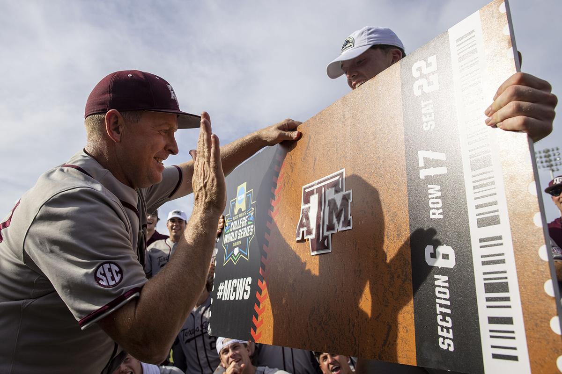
The distance from the maroon baseball cap at (137, 96) to the white baseball cap at (362, 46) is 64.7 cm.
The distance from the point at (503, 219) to the point at (391, 149) is 27.5 cm.
The distance from the point at (133, 176) to the point at (529, 115) is 85.7 cm.
Relative to the camera, the white baseball cap at (362, 46) is deeper than the point at (503, 219) by 71.0 cm.
